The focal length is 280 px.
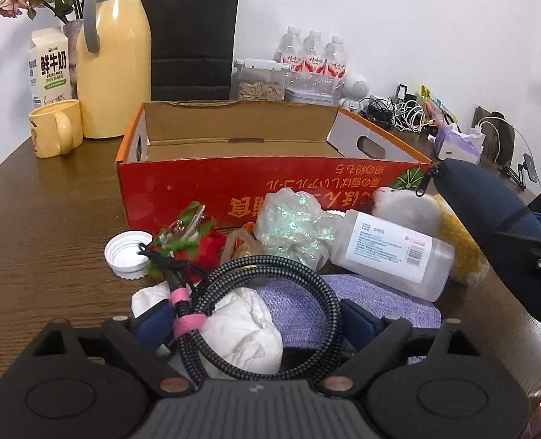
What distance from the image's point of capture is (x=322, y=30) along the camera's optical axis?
2.030 ft

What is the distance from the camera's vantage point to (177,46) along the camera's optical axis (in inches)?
18.50

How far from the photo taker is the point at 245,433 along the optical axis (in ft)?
0.137

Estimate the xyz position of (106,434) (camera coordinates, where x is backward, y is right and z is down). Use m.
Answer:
(-0.034, -0.031, 0.041)

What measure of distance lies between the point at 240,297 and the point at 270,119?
33.9cm

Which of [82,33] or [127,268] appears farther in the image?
[82,33]

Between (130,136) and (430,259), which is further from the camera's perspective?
(130,136)

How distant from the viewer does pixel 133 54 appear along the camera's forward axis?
0.357 metres

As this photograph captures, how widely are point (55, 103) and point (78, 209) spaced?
0.289m

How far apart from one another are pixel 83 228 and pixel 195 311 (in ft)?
0.535

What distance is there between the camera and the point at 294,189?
0.782 ft

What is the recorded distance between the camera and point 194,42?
474mm

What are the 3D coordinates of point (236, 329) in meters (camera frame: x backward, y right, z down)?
(-0.138, -0.018, 0.057)

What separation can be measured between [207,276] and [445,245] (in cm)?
15.3

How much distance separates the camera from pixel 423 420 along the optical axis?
40 millimetres

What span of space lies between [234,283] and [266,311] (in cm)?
2.4

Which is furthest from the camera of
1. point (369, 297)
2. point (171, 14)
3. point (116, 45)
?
point (171, 14)

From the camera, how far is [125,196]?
7.50 inches

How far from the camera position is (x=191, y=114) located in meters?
0.379

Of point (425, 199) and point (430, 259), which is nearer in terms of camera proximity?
point (430, 259)

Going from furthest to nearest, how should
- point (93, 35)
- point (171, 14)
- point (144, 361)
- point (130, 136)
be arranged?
point (171, 14), point (93, 35), point (130, 136), point (144, 361)

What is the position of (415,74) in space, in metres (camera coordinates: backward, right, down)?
(-0.758, 0.492, -0.493)

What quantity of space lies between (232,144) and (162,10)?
13.65 inches
